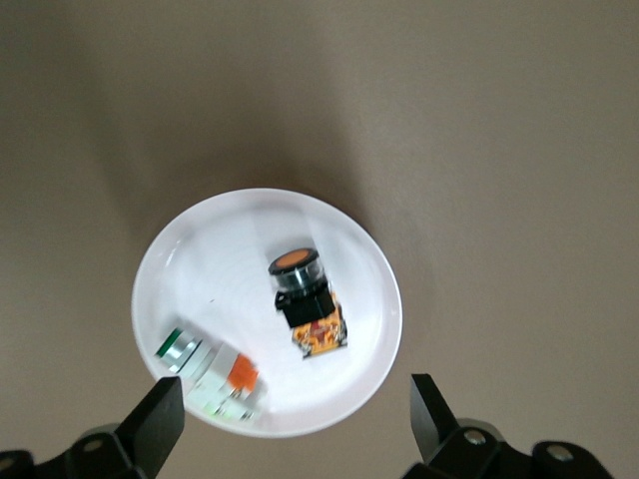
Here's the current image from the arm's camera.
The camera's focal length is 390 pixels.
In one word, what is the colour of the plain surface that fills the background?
Brown
How far off is the spot at column 548, row 428 from whoever took this picture?
Approximately 30.3cm.
Let me know the depth of the spot at column 346, row 260.
Approximately 26.4cm.
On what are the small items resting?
They are resting on a white plate.
How far off is the switch at column 305, row 297 from whoever took this picture?
Approximately 24.8cm.
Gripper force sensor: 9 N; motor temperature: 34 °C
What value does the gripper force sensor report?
9 N
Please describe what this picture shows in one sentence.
Two small components resembling push-button switches, one with an orange top and one with a green top, lie on a round white plate, with two black gripper fingers visible at the bottom of the view.
In this picture, how far from the camera is the white plate at column 181, row 261?
Approximately 26.4cm.
